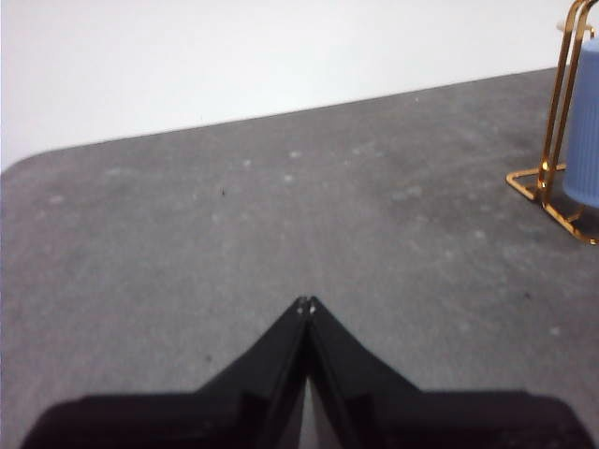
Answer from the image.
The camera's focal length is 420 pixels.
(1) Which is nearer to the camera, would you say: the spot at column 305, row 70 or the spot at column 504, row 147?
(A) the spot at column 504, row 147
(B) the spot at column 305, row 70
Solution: (A)
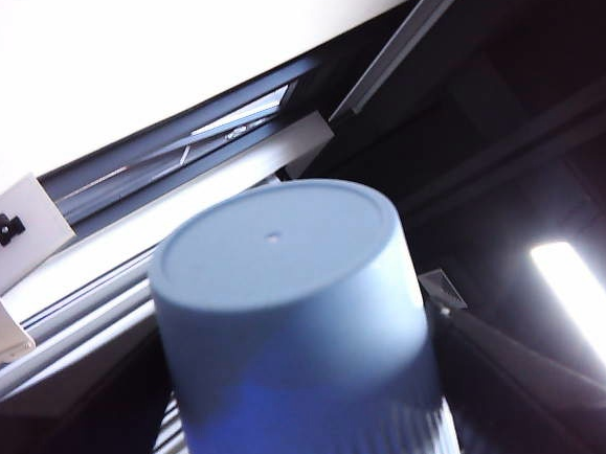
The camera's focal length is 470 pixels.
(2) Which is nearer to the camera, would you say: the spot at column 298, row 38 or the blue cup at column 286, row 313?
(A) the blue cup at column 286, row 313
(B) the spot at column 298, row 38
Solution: (A)
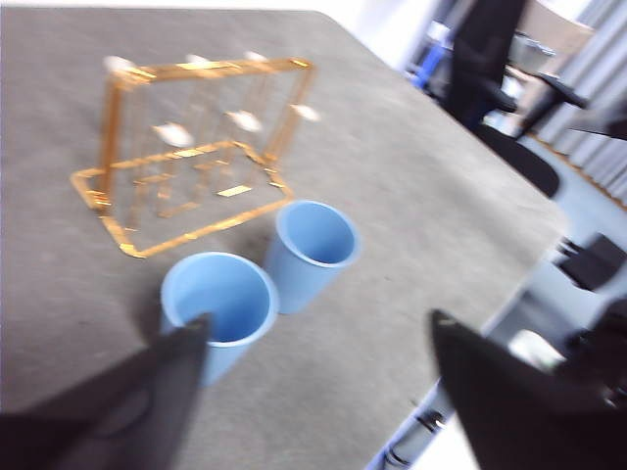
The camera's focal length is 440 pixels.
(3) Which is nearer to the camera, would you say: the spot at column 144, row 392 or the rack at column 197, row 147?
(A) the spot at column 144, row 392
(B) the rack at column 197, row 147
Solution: (A)
